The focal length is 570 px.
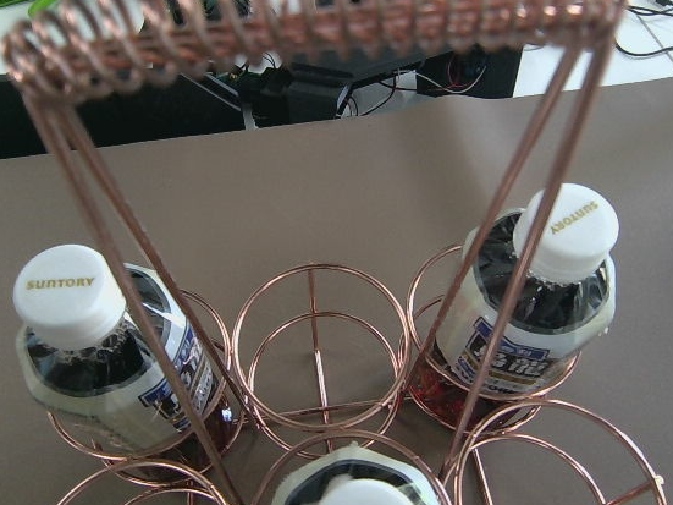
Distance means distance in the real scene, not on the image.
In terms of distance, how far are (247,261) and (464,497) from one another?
221 millimetres

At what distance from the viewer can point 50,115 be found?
0.087 m

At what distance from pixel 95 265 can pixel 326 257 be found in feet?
0.869

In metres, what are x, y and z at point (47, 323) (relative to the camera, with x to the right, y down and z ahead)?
(-0.089, 0.022, 0.173)

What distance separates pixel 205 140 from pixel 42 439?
0.894 feet

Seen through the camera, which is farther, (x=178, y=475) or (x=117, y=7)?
(x=178, y=475)

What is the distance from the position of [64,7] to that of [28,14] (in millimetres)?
845

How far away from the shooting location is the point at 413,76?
2.103 ft

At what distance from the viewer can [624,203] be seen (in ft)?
1.519

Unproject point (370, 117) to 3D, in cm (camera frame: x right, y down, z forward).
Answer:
(3.1, -12.3, 51.8)

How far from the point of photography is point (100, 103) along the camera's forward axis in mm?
511

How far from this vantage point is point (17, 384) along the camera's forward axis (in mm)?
383

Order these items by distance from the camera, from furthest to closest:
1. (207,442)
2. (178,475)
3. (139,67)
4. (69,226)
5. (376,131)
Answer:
1. (376,131)
2. (69,226)
3. (178,475)
4. (207,442)
5. (139,67)

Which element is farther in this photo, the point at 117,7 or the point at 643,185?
the point at 643,185

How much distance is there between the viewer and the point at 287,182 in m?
0.477

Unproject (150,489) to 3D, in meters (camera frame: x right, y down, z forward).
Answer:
(-0.113, 0.144, 0.346)

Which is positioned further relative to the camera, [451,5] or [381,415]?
[381,415]

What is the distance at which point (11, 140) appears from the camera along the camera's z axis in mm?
535

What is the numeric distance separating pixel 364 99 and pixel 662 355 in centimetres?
37.5

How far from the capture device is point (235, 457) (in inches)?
13.99

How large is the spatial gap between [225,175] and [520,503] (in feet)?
1.076

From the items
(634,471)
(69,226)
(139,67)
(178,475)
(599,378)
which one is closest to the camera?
(139,67)

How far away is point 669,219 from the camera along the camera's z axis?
454 mm
